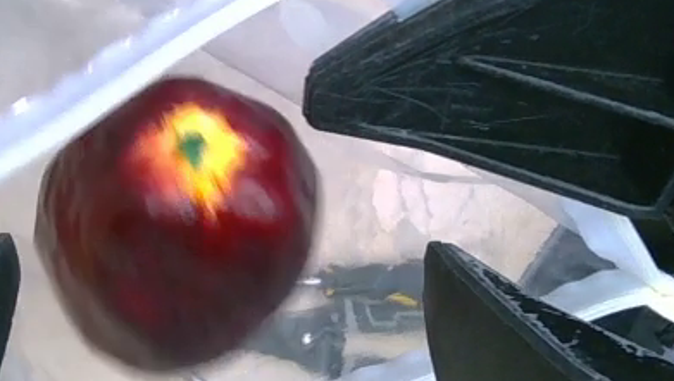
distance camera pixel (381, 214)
The depth is 49.6 cm.

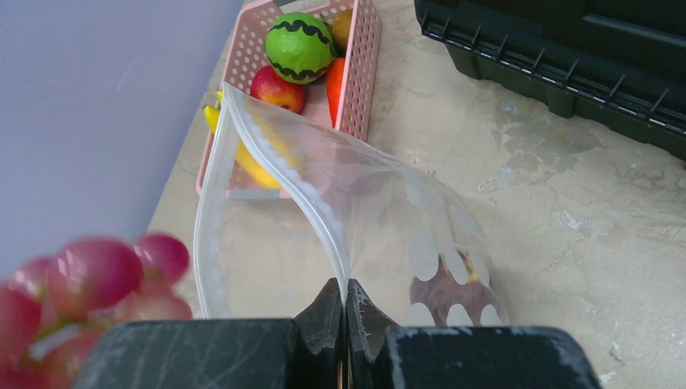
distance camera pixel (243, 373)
The depth is 3.1 cm.

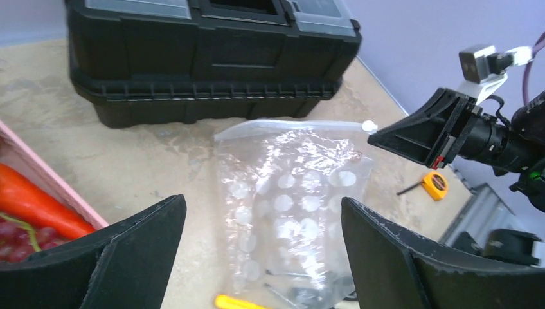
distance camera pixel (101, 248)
The depth is 7.8 cm.

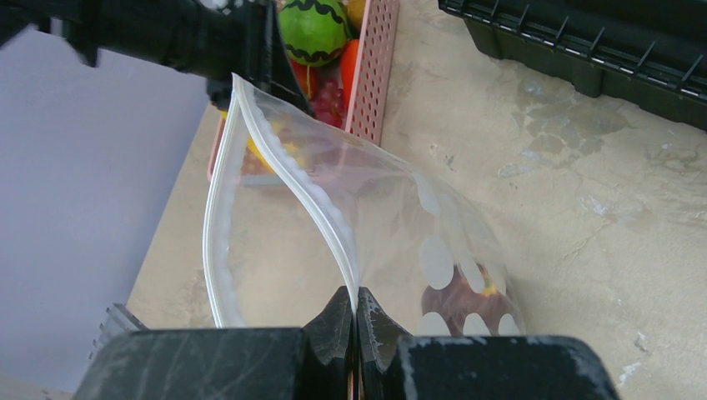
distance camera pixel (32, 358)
The depth is 56.2 cm.

